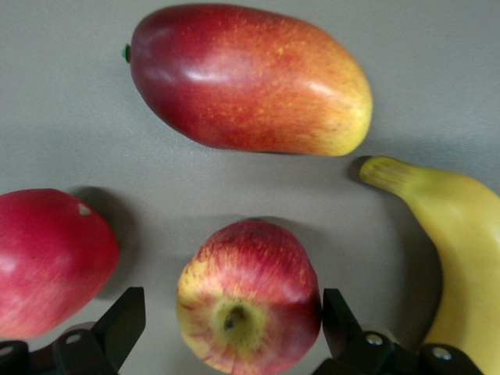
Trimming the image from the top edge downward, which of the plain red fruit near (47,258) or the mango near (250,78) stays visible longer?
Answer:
the plain red fruit
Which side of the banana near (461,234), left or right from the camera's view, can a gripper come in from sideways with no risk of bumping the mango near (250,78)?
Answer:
right
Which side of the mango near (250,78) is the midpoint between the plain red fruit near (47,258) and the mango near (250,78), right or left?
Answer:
left
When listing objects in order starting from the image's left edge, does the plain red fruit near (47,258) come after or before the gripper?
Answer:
before
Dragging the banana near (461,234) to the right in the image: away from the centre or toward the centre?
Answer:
away from the centre
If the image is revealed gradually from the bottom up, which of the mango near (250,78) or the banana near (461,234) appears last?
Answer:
the mango
